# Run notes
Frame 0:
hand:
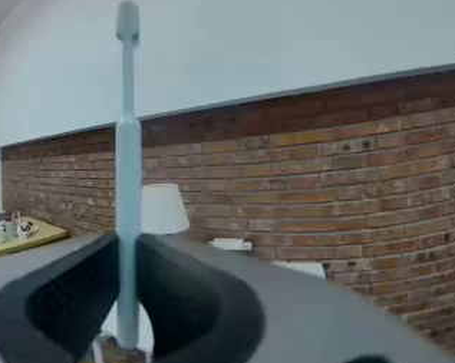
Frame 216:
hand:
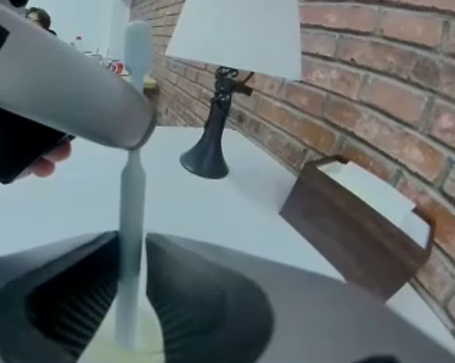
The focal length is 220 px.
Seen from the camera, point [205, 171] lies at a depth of 40.5 centimetres.
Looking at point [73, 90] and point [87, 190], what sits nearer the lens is point [73, 90].
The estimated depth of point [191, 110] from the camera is 86.6 centimetres.
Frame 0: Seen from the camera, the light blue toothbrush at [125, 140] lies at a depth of 9.3 centimetres.
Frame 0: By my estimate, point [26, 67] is 103.9 centimetres from the camera.
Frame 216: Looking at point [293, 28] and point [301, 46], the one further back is point [301, 46].
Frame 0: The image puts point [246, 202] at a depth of 99.5 centimetres.
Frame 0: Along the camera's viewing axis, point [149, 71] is 85.7 centimetres out.
